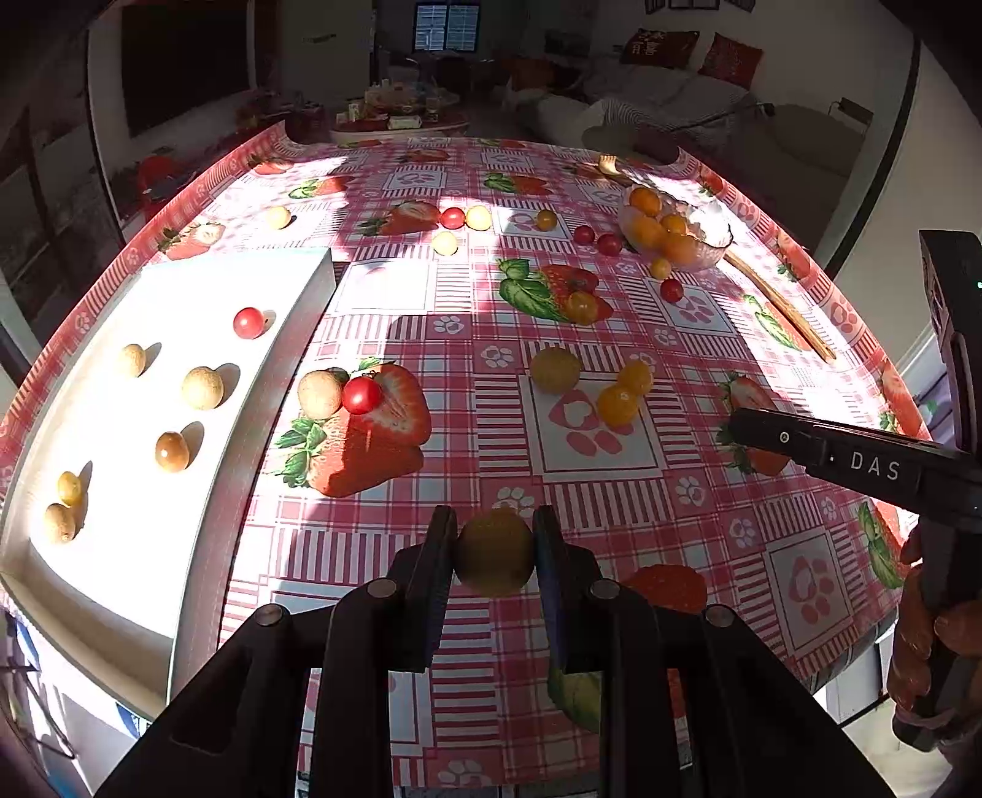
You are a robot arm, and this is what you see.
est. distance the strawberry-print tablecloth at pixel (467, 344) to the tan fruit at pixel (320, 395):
9.4 cm
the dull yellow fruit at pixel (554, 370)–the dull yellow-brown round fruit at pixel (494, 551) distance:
11.7 cm
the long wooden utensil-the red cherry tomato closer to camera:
the red cherry tomato
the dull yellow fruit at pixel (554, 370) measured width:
2.8 cm
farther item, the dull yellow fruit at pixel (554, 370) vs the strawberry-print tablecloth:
the strawberry-print tablecloth
